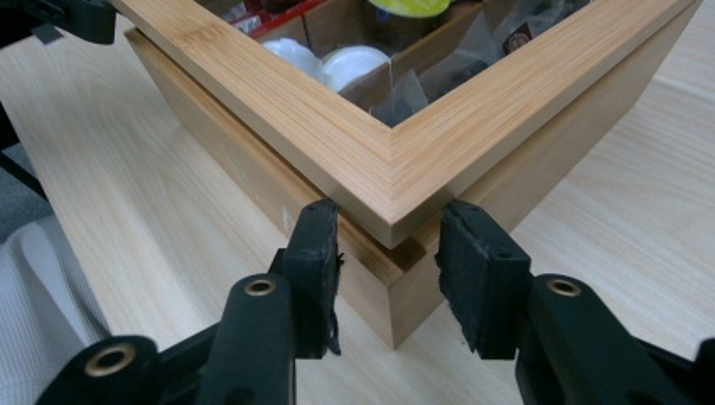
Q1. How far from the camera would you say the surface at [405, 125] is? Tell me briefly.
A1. Around 99 mm.

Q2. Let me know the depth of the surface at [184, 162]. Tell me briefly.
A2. That's 254 mm.

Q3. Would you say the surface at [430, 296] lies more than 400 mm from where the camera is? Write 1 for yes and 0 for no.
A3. 0

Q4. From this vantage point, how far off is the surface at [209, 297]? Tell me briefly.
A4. Close to 192 mm.

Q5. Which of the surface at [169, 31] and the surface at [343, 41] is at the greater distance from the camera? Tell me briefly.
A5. The surface at [343, 41], it's more distant.

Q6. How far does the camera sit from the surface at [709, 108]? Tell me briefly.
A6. 234 mm or so.

